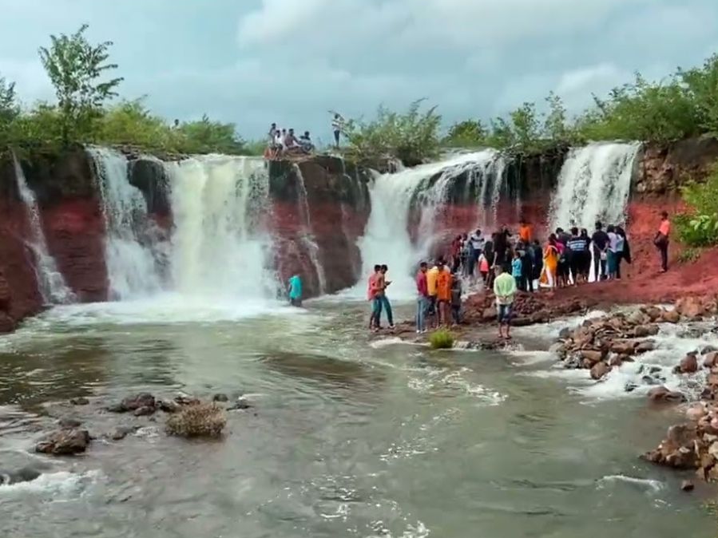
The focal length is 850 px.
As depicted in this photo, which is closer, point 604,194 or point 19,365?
point 19,365

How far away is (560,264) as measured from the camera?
22.9 metres

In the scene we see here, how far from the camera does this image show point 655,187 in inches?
1065

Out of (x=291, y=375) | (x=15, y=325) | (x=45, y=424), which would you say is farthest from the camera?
(x=15, y=325)

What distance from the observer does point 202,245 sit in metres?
29.6

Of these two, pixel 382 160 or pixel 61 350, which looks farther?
pixel 382 160

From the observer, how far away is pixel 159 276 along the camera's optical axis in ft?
93.9

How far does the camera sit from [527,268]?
22.2 metres

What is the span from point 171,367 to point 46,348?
386 cm

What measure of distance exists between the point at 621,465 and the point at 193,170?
76.9 ft

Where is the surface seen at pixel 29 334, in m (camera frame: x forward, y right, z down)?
(20.10, -7.82, 1.54)

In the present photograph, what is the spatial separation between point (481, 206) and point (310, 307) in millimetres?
8169

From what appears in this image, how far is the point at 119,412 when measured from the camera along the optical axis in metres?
12.0

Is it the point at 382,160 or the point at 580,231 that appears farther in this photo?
the point at 382,160

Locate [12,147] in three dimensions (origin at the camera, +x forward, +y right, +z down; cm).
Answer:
(2706, -1107, -389)

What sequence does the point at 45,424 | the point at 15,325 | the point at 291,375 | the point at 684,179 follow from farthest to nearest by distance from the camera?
1. the point at 684,179
2. the point at 15,325
3. the point at 291,375
4. the point at 45,424

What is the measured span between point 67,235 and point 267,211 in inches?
274

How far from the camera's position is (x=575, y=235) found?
23.2 metres

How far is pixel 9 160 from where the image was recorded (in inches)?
1060

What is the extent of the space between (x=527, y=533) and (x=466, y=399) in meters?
5.05

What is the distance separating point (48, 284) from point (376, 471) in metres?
19.1

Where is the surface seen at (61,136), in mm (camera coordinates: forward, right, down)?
(28821, -10105, -4523)

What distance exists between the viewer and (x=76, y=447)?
32.9ft
